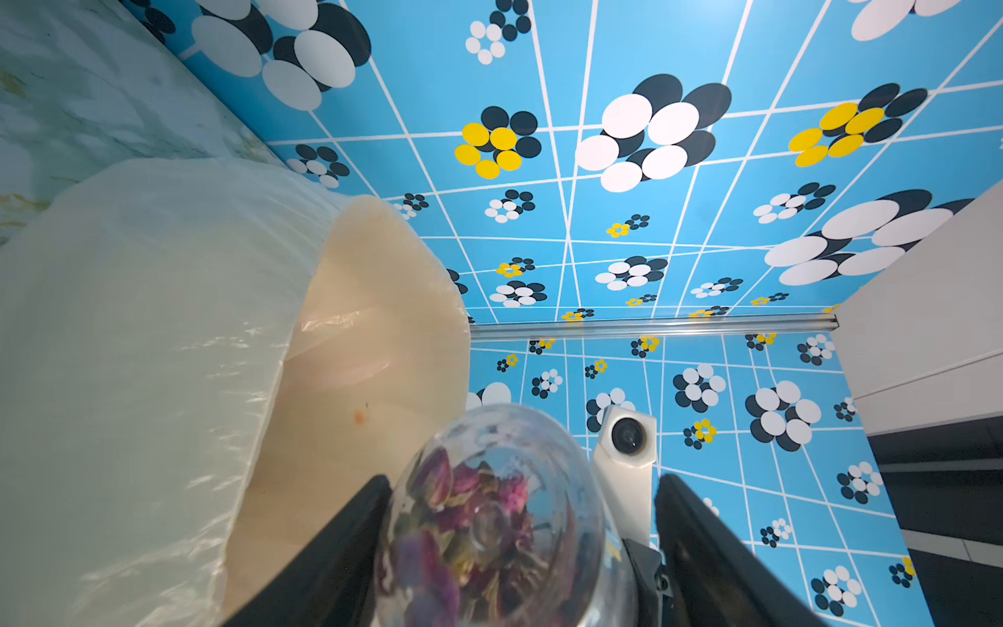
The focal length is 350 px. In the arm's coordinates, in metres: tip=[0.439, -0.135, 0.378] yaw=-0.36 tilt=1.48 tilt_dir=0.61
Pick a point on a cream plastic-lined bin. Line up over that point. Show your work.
Cream plastic-lined bin: pixel (353, 303)
Spot straight below the gripper: (221, 494)
Offset right in the image ~ 0.107 m
Offset up in the image ~ 0.119 m
Image right, in the arm's axes = (cos(yaw), sin(yaw)) = (cos(-0.36), sin(-0.36)) = (0.936, -0.352)
Image up, in the arm's axes = (-sin(yaw), cos(yaw)) = (0.352, 0.936)
Move = offset right * image right + offset up * image up = 0.107 * (0.936, -0.352) + 0.119 * (0.352, 0.936) = (0.142, 0.074) m
Goal = tip + move = (0.439, -0.135) + (0.142, 0.074) = (0.581, -0.061) m
Length of the move = sqrt(0.142**2 + 0.074**2) = 0.160 m
Lined up before moving (within 0.02 m)? 0.160 >= 0.02, so no
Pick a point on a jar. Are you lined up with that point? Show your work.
Jar: pixel (488, 543)
Spot straight below the gripper: (221, 494)
Offset right in the image ~ -0.019 m, ignoring height (the point only appears right of the landing spot because of the viewpoint)
Offset up in the image ~ -0.008 m
Image right, in the arm's axes = (cos(yaw), sin(yaw)) = (cos(-0.36), sin(-0.36)) = (0.936, -0.352)
Image up, in the arm's axes = (-sin(yaw), cos(yaw)) = (0.352, 0.936)
Move = offset right * image right + offset up * image up = -0.019 * (0.936, -0.352) + (-0.008) * (0.352, 0.936) = (-0.021, -0.001) m
Goal = tip + move = (0.439, -0.135) + (-0.021, -0.001) = (0.418, -0.136) m
Length of the move = sqrt((-0.021)**2 + (-0.001)**2) = 0.021 m
Lined up (within 0.02 m)? 0.021 >= 0.02, so no
